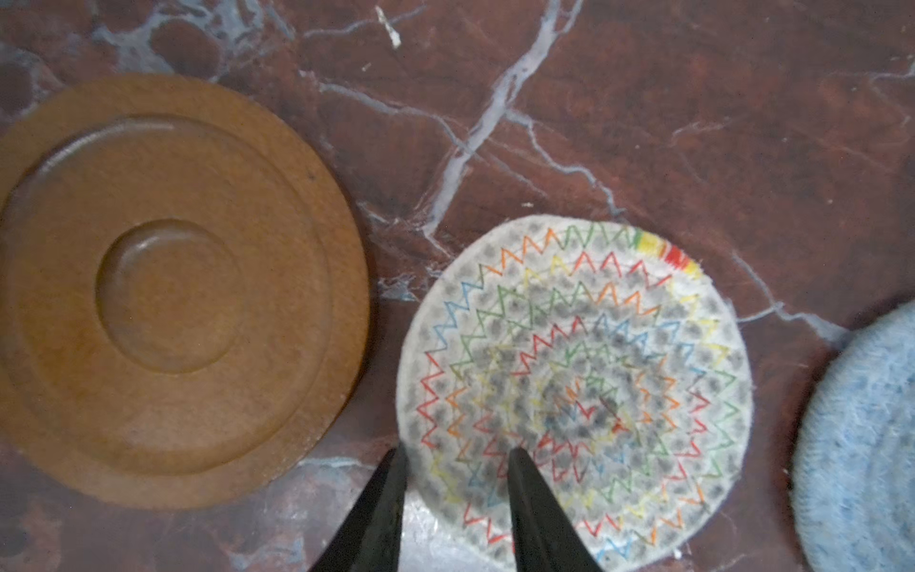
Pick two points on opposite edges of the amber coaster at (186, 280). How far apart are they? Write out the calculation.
True size ≈ 10.7 cm
Opposite edges: (184, 78), (184, 507)
Size in pixels = 507 - 78 = 429 px
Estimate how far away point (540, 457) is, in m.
0.096
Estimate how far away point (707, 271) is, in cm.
10.2
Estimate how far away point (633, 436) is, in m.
0.097
